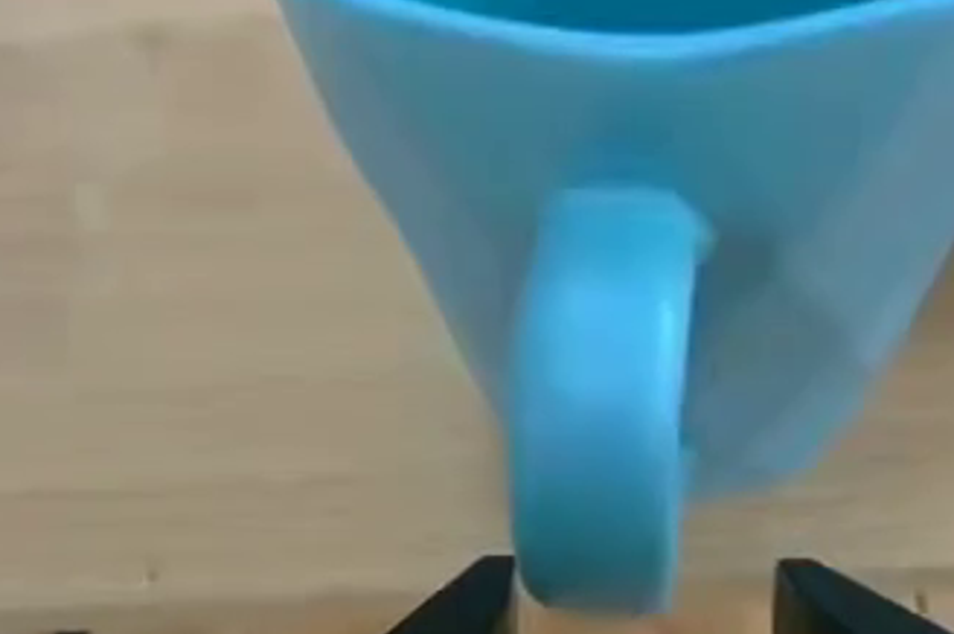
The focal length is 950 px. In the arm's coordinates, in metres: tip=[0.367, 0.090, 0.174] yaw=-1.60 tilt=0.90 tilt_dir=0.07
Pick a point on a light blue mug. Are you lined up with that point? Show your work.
Light blue mug: pixel (655, 132)
Where the gripper would land if it went straight down: (671, 594)
Error right in the image ~ 0.002 m
Error up in the image ~ 0.018 m
Image right, in the arm's axes = (cos(yaw), sin(yaw)) = (cos(-1.60), sin(-1.60)) = (-0.029, -1.000)
Image up, in the arm's axes = (-sin(yaw), cos(yaw)) = (1.000, -0.029)
Move = error right * image right + error up * image up = 0.002 * (-0.029, -1.000) + 0.018 * (1.000, -0.029) = (0.018, -0.003) m
New position = tip + move = (0.367, 0.090) + (0.018, -0.003) = (0.385, 0.087) m
Distance to move = sqrt(0.018**2 + (-0.003)**2) = 0.018 m
Lined up (within 0.02 m)? 0.018 < 0.02, so yes
